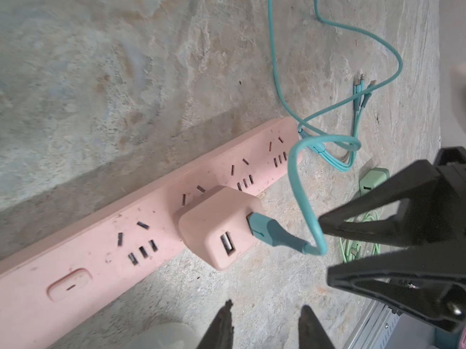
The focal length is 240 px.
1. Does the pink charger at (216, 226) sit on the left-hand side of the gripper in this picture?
yes
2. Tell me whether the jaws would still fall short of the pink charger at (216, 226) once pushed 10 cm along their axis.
no
